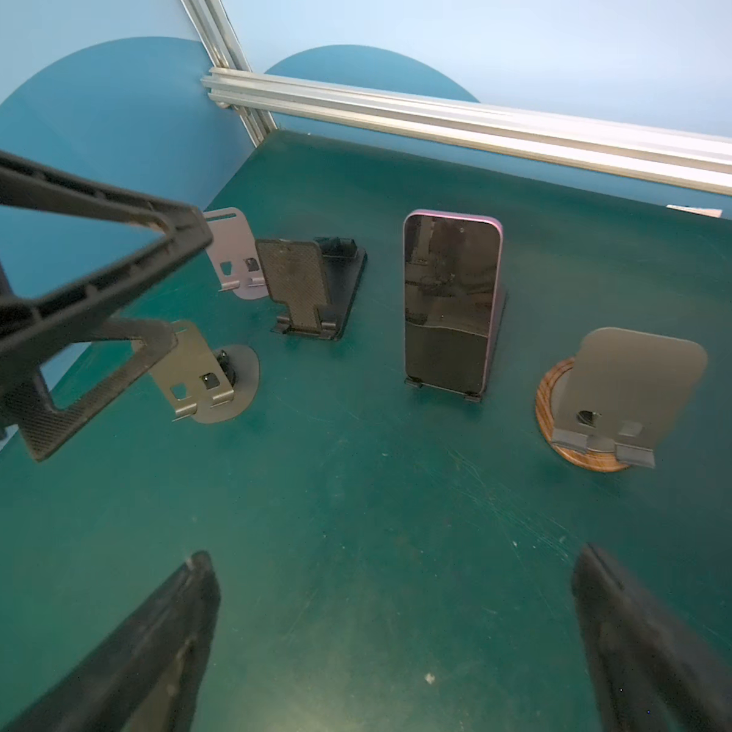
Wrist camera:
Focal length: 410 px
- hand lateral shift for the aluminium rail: right: 17 cm
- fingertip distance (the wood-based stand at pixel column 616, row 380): 23 cm
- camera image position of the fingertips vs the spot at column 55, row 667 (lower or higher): higher
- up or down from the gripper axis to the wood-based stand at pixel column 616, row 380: down
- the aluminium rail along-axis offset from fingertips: 37 cm
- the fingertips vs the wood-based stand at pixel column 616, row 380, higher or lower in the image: lower
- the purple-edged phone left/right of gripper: right
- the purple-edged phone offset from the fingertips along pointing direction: 24 cm
